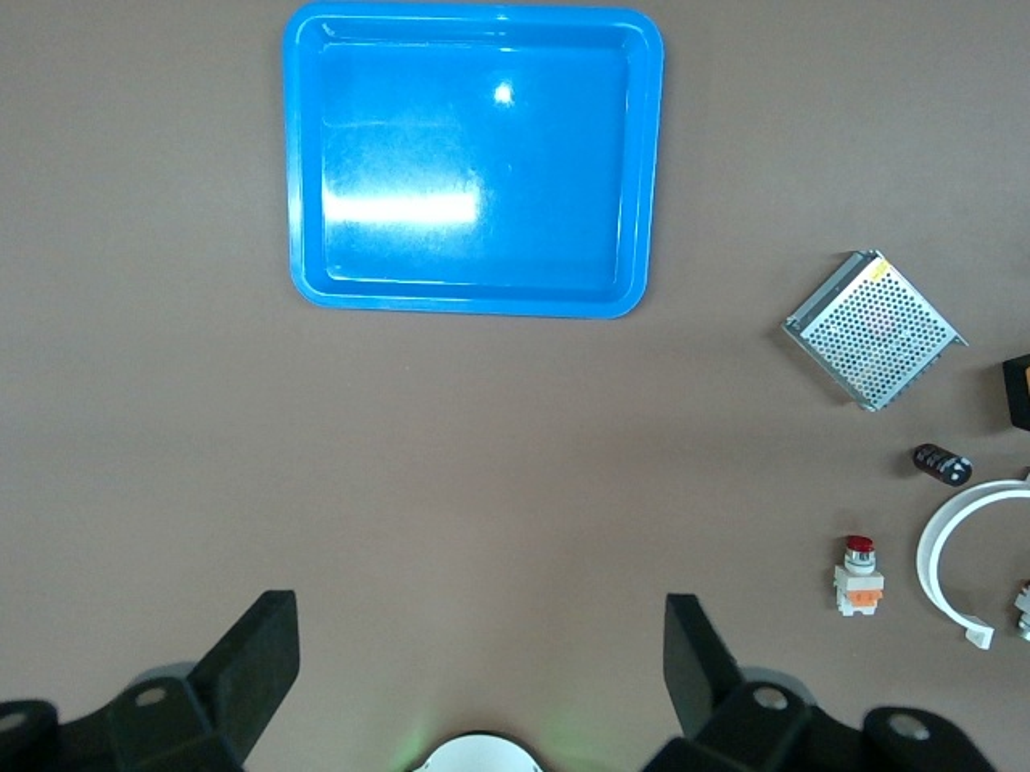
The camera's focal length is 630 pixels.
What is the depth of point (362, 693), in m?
0.71
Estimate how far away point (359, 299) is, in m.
0.59
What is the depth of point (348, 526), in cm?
66.9
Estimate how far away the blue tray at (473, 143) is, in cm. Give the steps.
Real size ≈ 33.3 cm
Opposite edges: (286, 153), (653, 164)
Size in the image = √((653 - 286)² + (164 - 153)²) = 367 px
Depth = focal length · real size / size in the image = 630 · 33.3 / 367 = 57.2 cm
